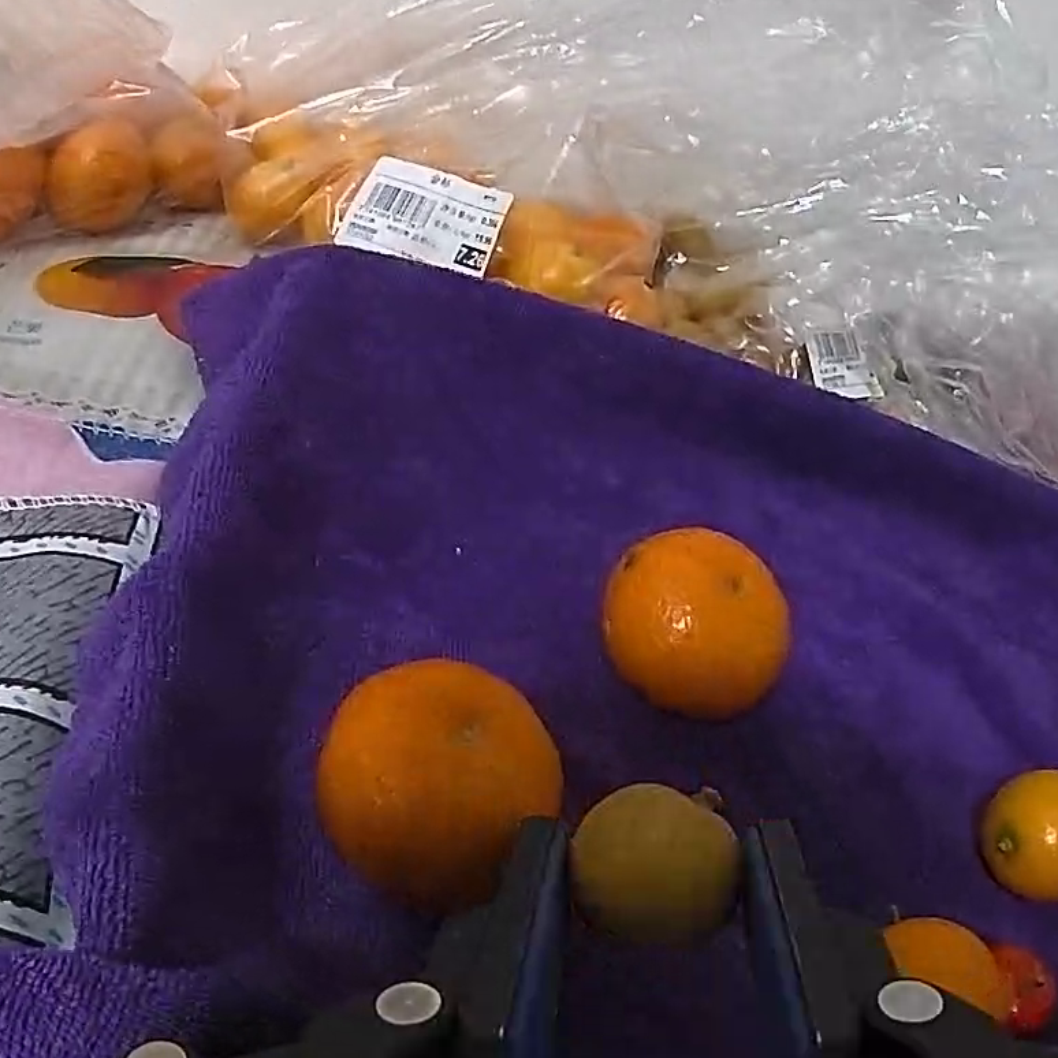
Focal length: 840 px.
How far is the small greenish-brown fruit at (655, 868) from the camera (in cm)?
11.8
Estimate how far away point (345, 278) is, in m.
0.188
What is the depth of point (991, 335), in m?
0.281
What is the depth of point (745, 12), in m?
0.244
